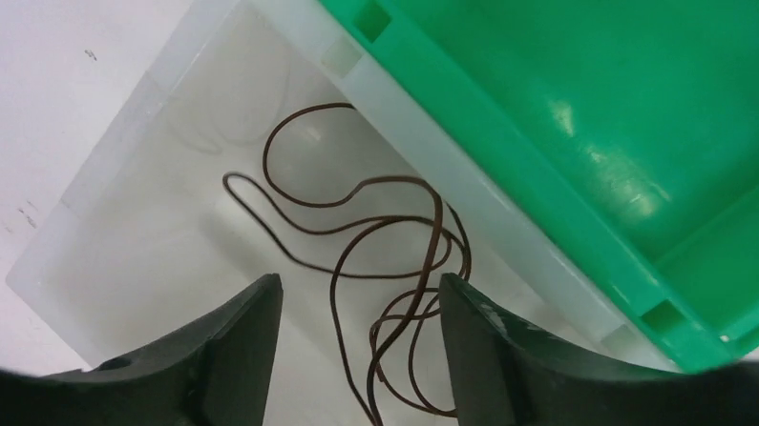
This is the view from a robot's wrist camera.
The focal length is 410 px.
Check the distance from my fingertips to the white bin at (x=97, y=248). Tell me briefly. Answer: Approximately 14.6 cm.
